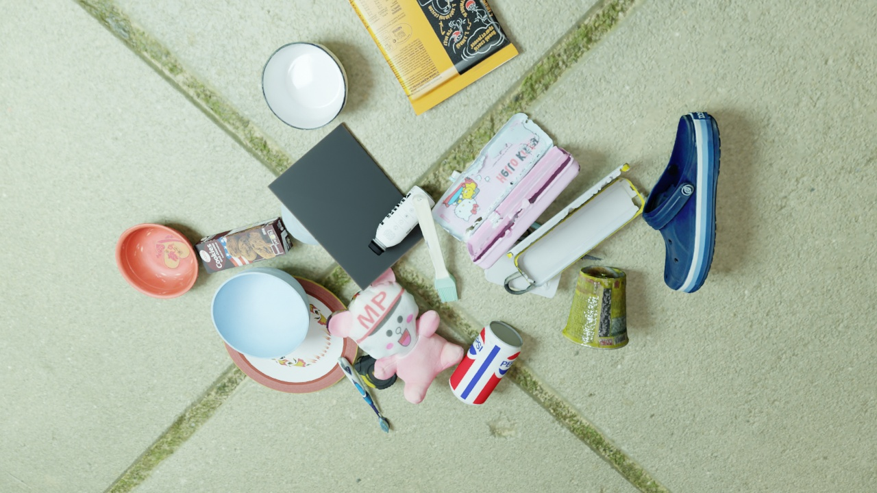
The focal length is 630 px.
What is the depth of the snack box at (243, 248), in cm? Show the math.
Edges: (199, 256), (288, 233)
Physical size parallel to the image plane ≈ 14.2 cm
Size in the image = √((288 - 199)² + (256 - 233)²) = 92 px
Depth = focal length × physical size / size in the image = 630 × 14.2 / 92 = 97.2 cm
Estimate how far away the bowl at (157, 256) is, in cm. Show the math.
Edges: (116, 262), (198, 262)
Physical size parallel to the image plane ≈ 13.0 cm
Size in the image = 198 - 116 = 82 px
Depth = focal length × physical size / size in the image = 630 × 13.0 / 82 = 99.9 cm
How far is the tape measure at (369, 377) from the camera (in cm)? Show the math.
Edges: (356, 359), (392, 385)
Physical size parallel to the image plane ≈ 7.4 cm
Size in the image = √((392 - 356)² + (385 - 359)²) = 44 px
Depth = focal length × physical size / size in the image = 630 × 7.4 / 44 = 106.0 cm
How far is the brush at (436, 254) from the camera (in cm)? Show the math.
Edges: (420, 192), (449, 301)
Physical size parallel to the image plane ≈ 17.0 cm
Size in the image = √((449 - 420)² + (301 - 192)²) = 113 px
Depth = focal length × physical size / size in the image = 630 × 17.0 / 113 = 94.8 cm
